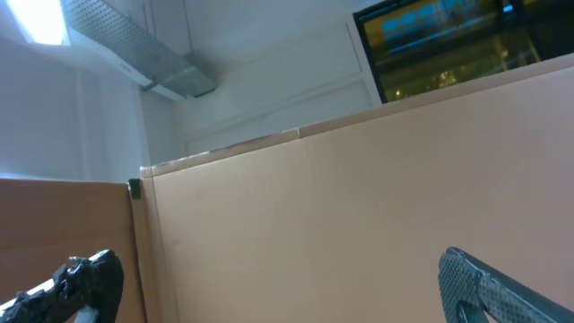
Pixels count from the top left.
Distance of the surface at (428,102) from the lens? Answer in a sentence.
The z-distance from the camera to the surface at (428,102) is 0.769 m.

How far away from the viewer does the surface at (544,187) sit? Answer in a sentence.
The surface at (544,187) sits 0.675 m from the camera.

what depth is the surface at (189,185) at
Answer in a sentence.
The camera's distance to the surface at (189,185) comes out to 0.894 m.

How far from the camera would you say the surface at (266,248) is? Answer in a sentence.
The surface at (266,248) appears at a camera distance of 0.813 m.

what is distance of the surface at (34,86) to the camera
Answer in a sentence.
From where the picture was taken, the surface at (34,86) is about 2.240 m away.

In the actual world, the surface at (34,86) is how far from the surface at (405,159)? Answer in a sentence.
The distance from the surface at (34,86) to the surface at (405,159) is 2.780 m.

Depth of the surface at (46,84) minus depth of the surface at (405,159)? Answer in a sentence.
From the camera, the surface at (46,84) is more distant than the surface at (405,159) by 1.569 m.

